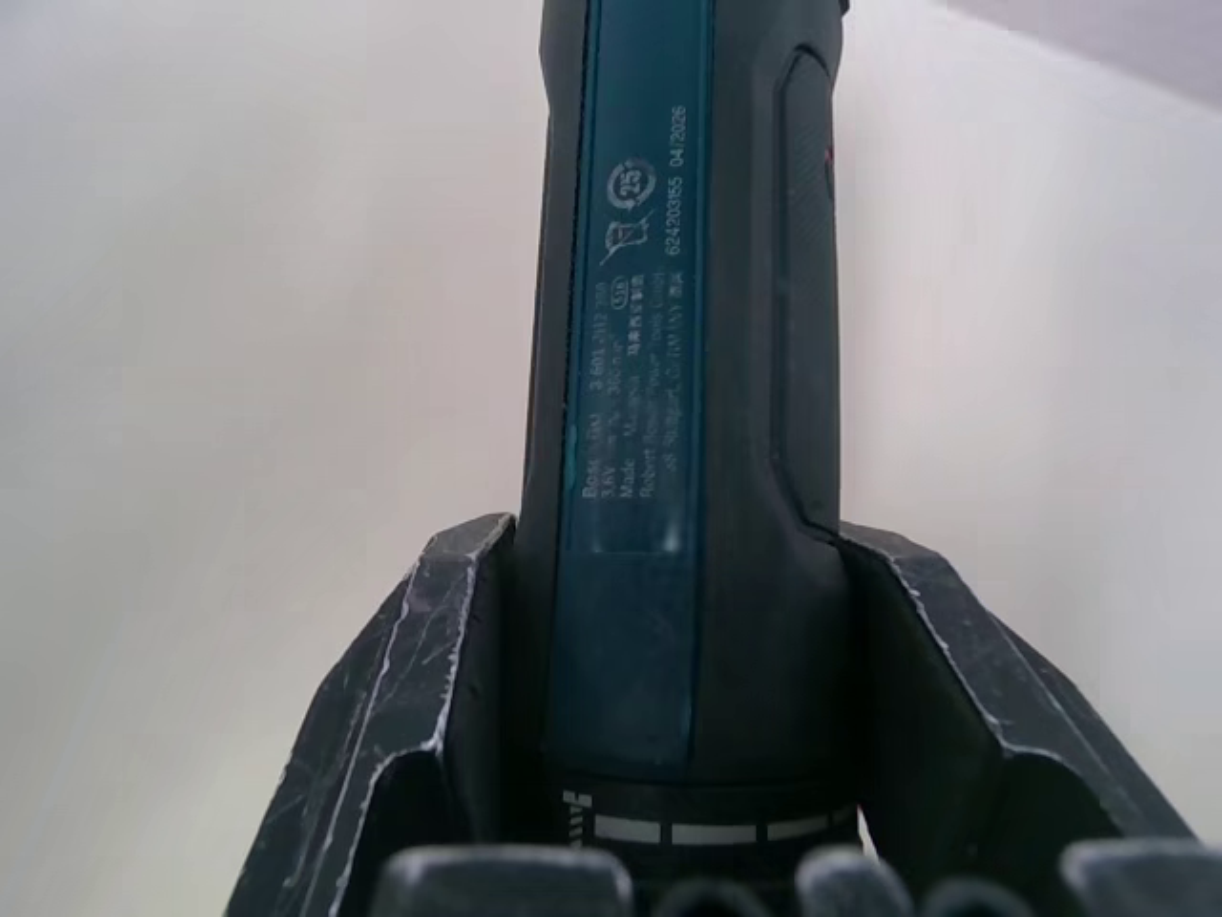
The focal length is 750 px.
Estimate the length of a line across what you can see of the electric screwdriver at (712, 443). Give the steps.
Real size ~ 3.2 cm
Opposite edges: (527, 443), (837, 443)
Size in the image = 837 - 527 = 310 px
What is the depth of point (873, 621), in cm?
7.5
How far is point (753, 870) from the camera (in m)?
0.065
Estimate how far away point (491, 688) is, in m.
0.072
